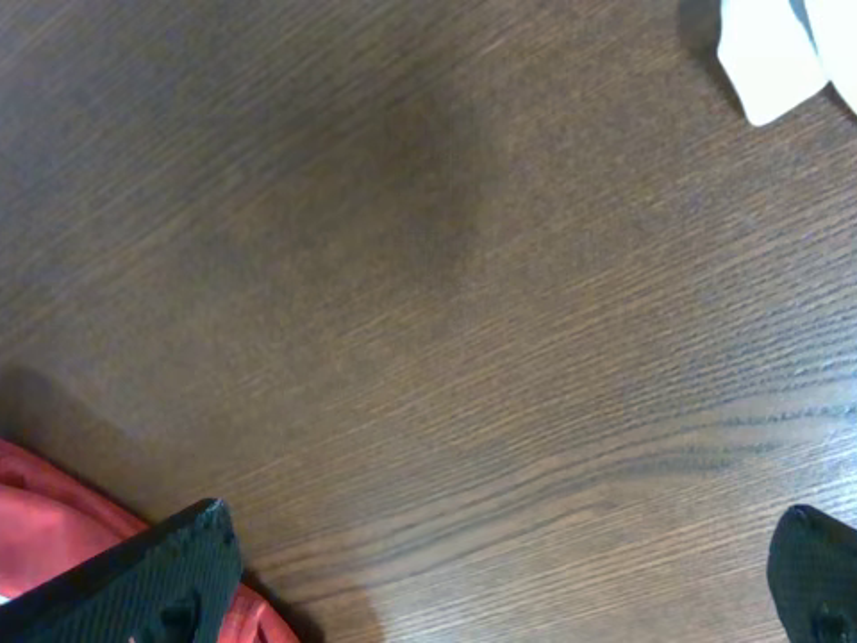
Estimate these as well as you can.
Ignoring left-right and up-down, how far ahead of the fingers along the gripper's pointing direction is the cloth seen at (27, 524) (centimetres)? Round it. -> 12cm
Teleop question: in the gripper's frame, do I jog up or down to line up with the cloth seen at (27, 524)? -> Down
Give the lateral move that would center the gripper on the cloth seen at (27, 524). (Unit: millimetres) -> Left 216mm
